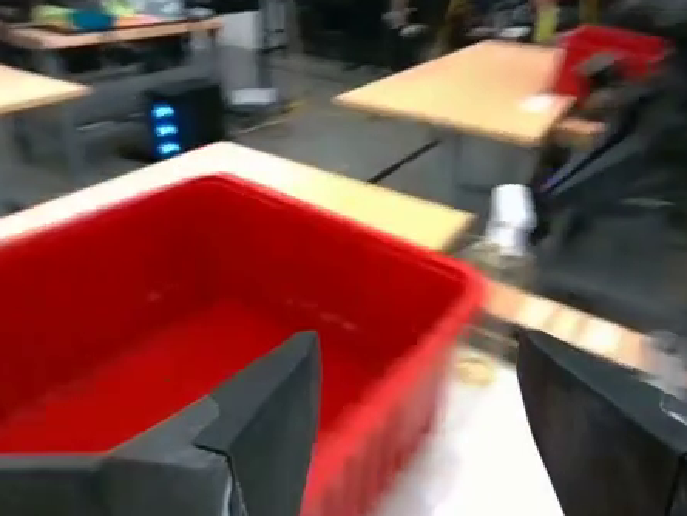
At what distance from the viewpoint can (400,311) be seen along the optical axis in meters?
0.606

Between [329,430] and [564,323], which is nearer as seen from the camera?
[329,430]

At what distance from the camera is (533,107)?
6.744 feet

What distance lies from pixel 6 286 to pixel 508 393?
2.037ft

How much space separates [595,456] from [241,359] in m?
0.630

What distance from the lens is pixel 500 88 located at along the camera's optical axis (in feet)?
7.612

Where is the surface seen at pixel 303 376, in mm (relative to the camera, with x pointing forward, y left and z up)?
(90, 7, -21)

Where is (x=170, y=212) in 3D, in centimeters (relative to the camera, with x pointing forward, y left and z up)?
(66.4, 22.4, 5.9)

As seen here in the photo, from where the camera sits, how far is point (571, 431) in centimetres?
8.0

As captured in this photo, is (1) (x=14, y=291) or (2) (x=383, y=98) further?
(2) (x=383, y=98)

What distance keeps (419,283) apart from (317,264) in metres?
0.154

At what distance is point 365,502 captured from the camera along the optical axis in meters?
0.488

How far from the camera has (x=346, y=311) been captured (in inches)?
26.18

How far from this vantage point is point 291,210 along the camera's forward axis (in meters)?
0.656

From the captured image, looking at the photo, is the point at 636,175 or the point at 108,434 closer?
the point at 636,175

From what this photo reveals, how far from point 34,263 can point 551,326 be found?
2.400 feet

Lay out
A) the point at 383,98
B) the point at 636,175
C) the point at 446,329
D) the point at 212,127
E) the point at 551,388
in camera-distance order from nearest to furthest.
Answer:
the point at 551,388, the point at 636,175, the point at 446,329, the point at 383,98, the point at 212,127

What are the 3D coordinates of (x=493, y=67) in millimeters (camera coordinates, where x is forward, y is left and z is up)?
(2792, -847, 1075)

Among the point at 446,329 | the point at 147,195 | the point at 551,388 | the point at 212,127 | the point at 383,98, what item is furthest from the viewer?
the point at 212,127

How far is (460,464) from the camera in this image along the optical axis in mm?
590

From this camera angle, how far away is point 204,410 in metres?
0.071

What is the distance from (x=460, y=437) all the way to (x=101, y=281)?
1.580ft

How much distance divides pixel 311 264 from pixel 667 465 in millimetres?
619
